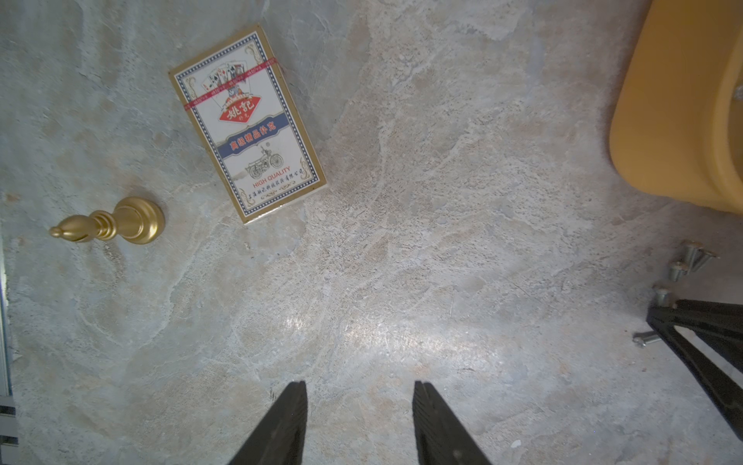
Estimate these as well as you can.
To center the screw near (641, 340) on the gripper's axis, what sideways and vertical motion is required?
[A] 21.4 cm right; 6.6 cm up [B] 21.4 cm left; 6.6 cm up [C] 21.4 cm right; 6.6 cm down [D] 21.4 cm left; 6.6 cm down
C
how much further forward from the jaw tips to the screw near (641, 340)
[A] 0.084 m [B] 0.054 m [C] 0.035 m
A
